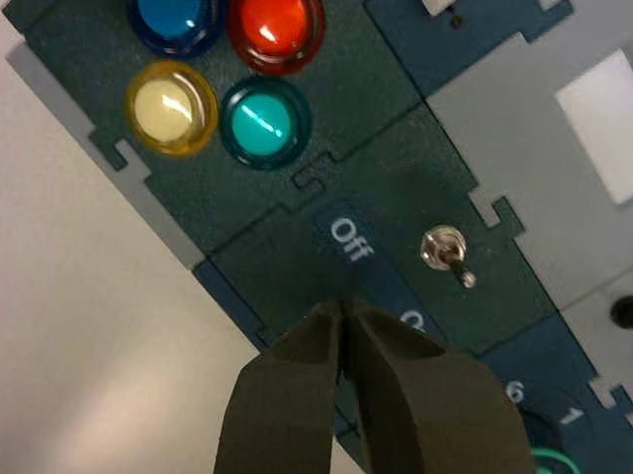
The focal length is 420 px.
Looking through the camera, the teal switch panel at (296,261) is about 16.7cm away.
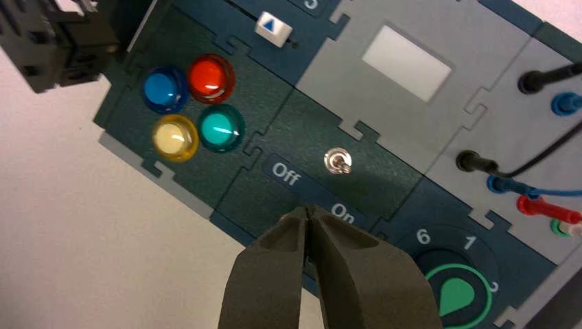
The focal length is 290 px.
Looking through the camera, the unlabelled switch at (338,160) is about 19.2cm away.
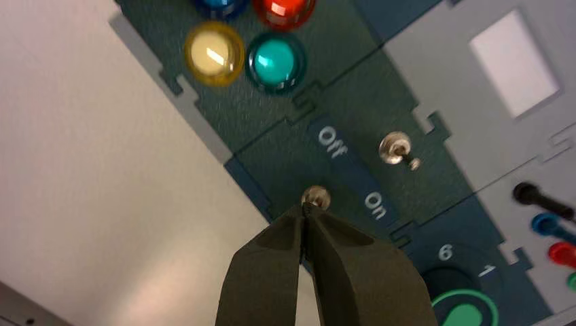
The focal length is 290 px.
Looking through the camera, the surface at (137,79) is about 24.9cm away.
